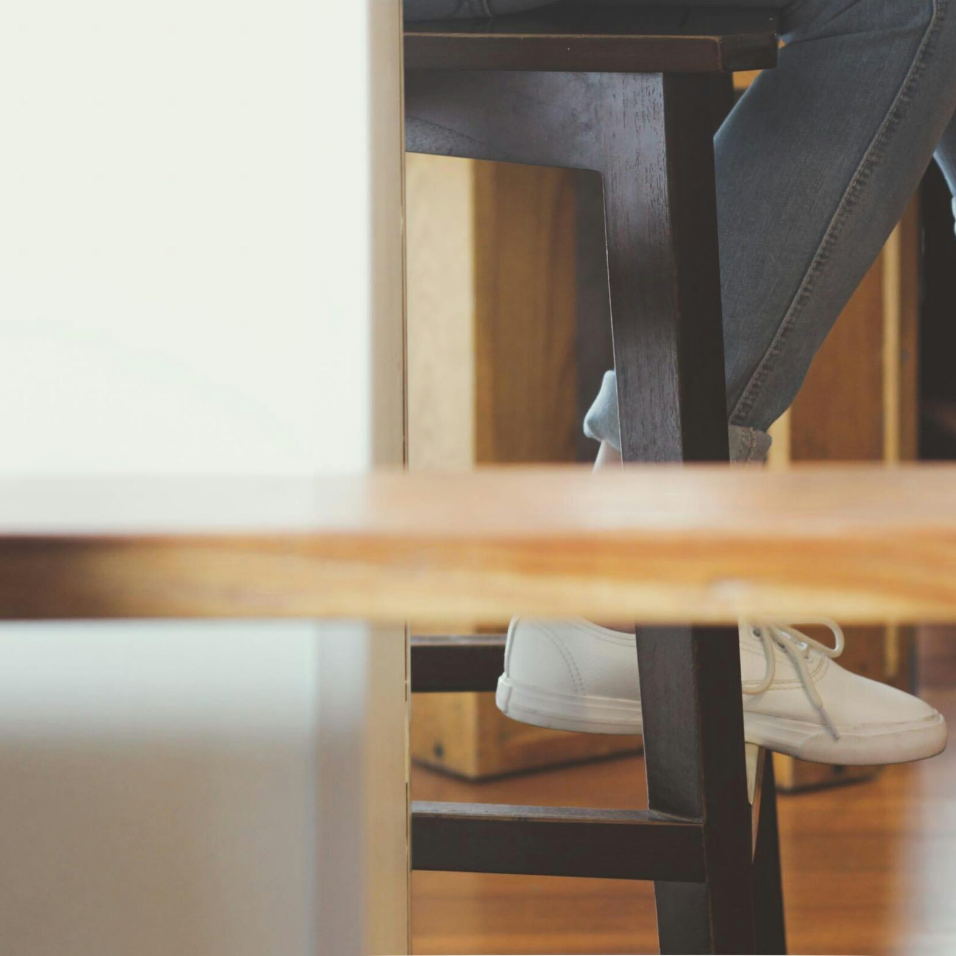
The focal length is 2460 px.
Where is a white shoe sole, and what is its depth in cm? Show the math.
Position in the image: (753, 728)
Endpoints: (497, 703), (941, 750)
Size in pixels = sqrt((941 - 497)^2 + (750 - 703)^2) = 446 px
Actual size ≈ 26.0 cm
Depth = focal length * actual size / size in pixels = 2460 * 26.0 / 446 = 143.4 cm
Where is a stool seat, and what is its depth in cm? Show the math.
Position in the image: (600, 40)
Endpoints: (403, 43), (775, 37)
Size in pixels = sqrt((775 - 403)^2 + (43 - 37)^2) = 372 px
Actual size ≈ 18.2 cm
Depth = focal length * actual size / size in pixels = 2460 * 18.2 / 372 = 120.4 cm
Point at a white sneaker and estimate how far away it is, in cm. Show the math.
Position in the image: (770, 692)
Endpoints: (505, 664), (942, 720)
Size in pixels = sqrt((942 - 505)^2 + (720 - 664)^2) = 441 px
Actual size ≈ 25.7 cm
Depth = focal length * actual size / size in pixels = 2460 * 25.7 / 441 = 143.4 cm
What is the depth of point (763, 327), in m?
1.315
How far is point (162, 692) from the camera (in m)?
0.952
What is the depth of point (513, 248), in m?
1.999
